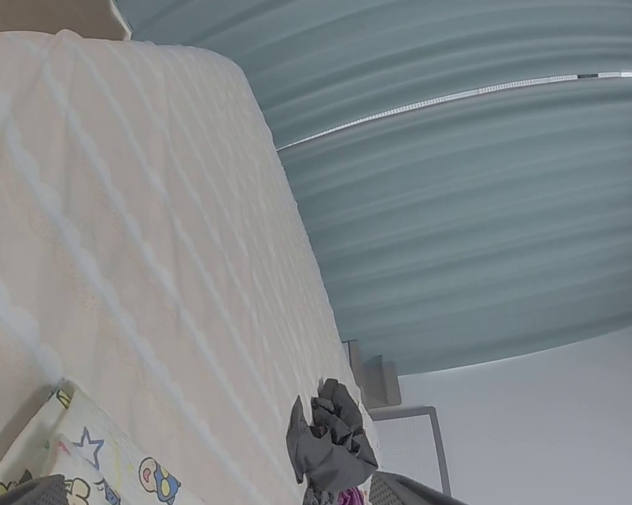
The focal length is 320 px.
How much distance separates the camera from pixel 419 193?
154.7 cm

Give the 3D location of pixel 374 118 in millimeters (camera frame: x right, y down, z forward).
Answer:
(261, -559, 1387)

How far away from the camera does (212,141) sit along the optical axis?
0.55 metres

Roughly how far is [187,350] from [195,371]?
0.03 metres

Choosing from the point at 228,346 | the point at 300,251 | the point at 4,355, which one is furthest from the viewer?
the point at 300,251

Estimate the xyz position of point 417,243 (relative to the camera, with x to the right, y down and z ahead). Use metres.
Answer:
(0.509, -0.055, 1.675)

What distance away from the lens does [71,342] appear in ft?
0.53

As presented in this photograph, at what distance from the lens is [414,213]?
1598 millimetres

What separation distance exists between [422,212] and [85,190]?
1.54 metres

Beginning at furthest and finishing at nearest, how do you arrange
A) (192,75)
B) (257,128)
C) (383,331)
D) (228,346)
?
(383,331), (257,128), (192,75), (228,346)

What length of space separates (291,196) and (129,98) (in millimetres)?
905

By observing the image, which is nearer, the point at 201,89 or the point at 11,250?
the point at 11,250

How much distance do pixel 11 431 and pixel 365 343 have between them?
2.07 metres

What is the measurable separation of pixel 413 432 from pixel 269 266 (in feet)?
5.46

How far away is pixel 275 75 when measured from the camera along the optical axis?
1.28 meters

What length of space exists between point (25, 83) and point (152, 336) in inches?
9.44

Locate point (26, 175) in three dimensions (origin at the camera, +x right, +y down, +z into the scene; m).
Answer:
(-0.187, -0.064, 0.163)

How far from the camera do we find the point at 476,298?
181.9cm

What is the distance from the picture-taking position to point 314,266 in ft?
4.25

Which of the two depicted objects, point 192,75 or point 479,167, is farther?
point 479,167

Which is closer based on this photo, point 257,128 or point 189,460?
point 189,460

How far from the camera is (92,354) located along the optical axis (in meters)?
0.18

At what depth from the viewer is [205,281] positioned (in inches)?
14.85
